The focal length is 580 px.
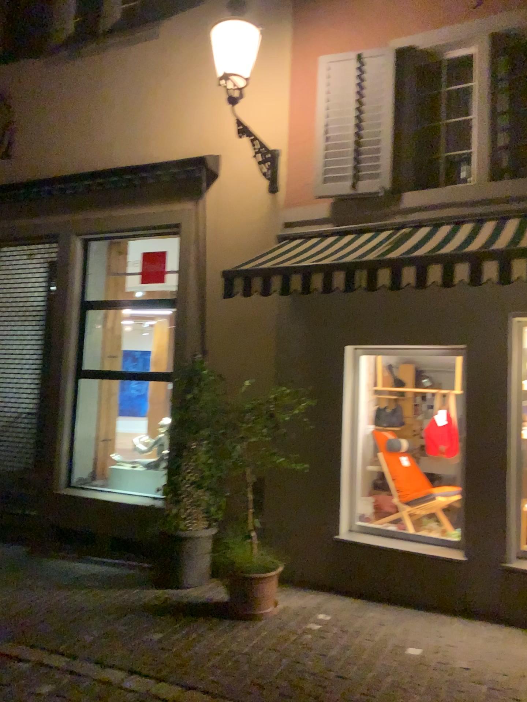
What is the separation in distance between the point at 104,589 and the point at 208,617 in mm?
1038

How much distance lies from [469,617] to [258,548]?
175 centimetres

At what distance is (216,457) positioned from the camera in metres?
4.50

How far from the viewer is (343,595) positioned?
16.3ft

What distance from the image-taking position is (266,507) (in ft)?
16.4

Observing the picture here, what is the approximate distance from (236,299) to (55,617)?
2822 millimetres

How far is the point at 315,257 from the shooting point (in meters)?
4.33

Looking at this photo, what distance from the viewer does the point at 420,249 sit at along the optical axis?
4.19 meters

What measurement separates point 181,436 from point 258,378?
790 mm

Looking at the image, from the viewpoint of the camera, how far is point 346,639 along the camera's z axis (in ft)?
13.6

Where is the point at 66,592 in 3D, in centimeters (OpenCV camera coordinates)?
(-165, 210, 491)

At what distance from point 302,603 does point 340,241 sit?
298 cm

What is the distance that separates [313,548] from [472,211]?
3.15 meters

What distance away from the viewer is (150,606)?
15.2ft

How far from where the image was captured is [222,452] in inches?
177

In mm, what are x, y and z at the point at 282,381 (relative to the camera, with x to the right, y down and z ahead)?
(163, 304, 4688)

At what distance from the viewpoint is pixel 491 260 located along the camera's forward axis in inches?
147

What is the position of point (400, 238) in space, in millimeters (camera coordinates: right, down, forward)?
(1066, -808, 4496)
